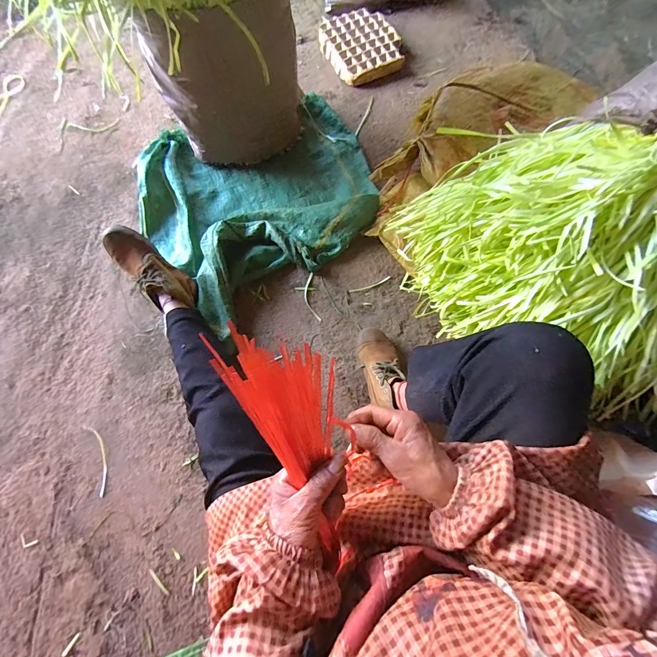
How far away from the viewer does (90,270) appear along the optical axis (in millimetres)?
812

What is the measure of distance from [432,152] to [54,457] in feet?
3.383

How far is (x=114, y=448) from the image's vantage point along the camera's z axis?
2.304 feet

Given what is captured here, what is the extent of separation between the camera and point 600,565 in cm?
26.2

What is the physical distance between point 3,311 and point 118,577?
2.197ft

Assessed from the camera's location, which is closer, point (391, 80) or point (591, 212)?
point (591, 212)

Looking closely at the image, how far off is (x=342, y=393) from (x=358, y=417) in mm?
396

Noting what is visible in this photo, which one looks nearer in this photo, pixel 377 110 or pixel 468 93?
pixel 468 93

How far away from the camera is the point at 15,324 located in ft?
2.507

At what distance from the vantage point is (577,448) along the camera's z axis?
0.327 m

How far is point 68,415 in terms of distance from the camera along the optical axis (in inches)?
28.27

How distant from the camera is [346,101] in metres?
1.009

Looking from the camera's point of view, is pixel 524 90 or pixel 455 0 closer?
pixel 524 90

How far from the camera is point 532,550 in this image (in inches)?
10.54

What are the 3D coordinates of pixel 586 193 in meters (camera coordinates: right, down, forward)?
(0.326, -0.172, 0.413)

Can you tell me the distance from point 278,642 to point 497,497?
0.711ft

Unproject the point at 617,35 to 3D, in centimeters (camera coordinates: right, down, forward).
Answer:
(100.8, -102.8, 113.3)

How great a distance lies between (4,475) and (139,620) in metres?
0.407

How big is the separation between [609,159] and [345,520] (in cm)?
55.5

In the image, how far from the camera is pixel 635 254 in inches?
16.13

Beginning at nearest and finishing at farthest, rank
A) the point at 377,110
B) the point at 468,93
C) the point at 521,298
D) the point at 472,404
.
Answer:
the point at 472,404 → the point at 521,298 → the point at 468,93 → the point at 377,110

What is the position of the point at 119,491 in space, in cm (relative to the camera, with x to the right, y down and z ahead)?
(-44.0, 34.1, 67.8)

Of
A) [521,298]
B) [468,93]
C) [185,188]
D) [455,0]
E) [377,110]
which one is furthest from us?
[455,0]
